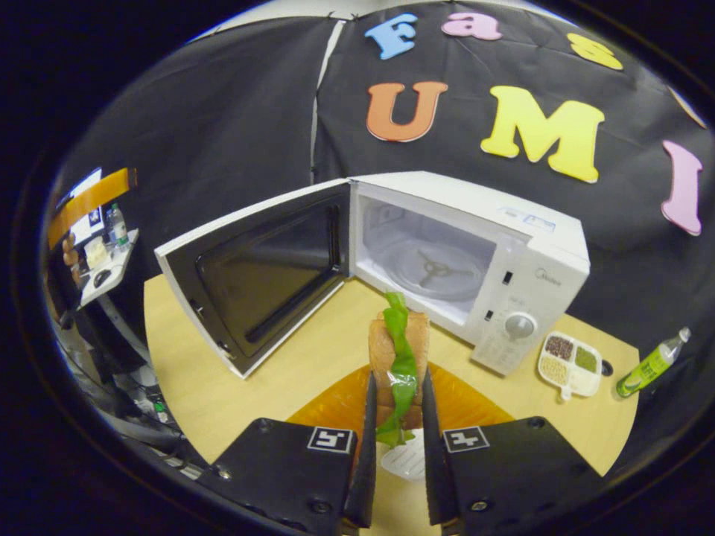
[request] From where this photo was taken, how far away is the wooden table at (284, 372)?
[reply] 0.340 meters
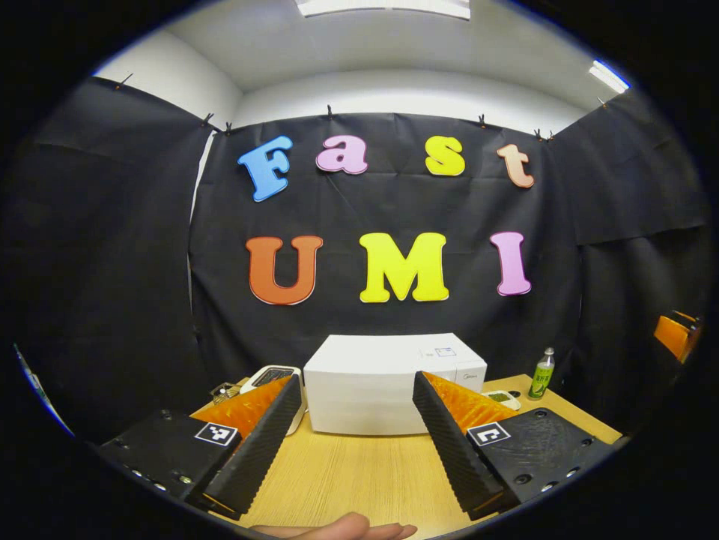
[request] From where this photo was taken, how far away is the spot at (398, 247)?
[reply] 0.871 meters
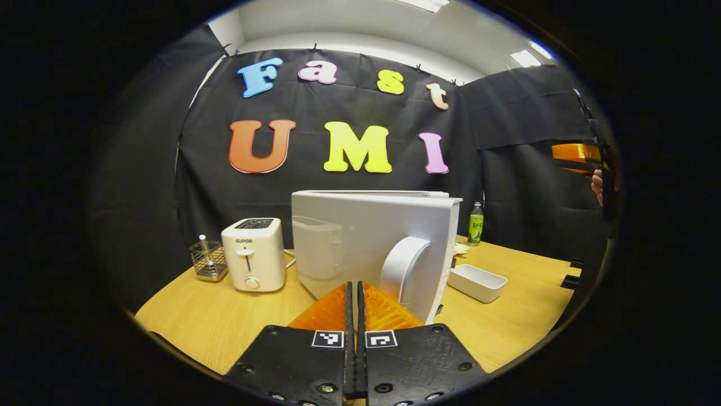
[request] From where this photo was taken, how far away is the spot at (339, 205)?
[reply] 0.204 meters
